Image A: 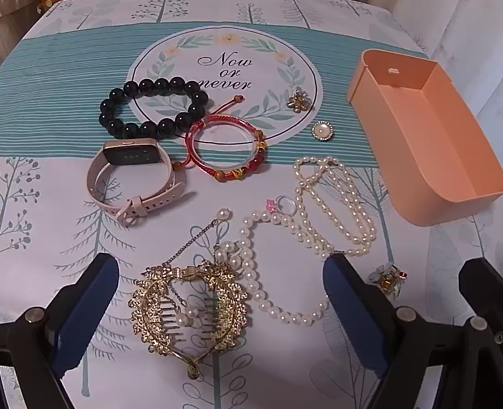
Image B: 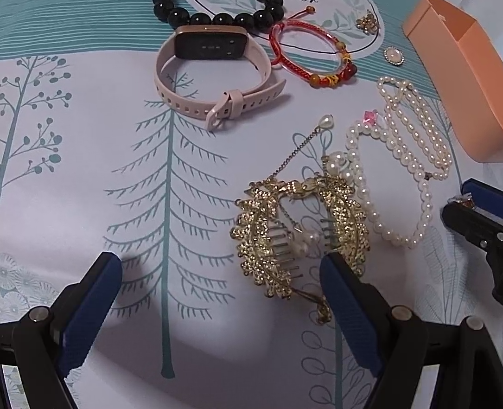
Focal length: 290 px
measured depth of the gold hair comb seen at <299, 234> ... 144 mm
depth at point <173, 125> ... 144 mm
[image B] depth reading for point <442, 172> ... 178 mm
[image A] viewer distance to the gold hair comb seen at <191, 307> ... 168 mm
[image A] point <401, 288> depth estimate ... 190 mm
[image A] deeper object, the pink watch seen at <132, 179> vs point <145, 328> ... The pink watch seen at <132, 179>
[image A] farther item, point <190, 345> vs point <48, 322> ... Point <190, 345>
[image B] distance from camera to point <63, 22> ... 147 mm
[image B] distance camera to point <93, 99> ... 137 mm
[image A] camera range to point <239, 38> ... 307 mm
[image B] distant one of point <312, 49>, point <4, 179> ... Point <312, 49>
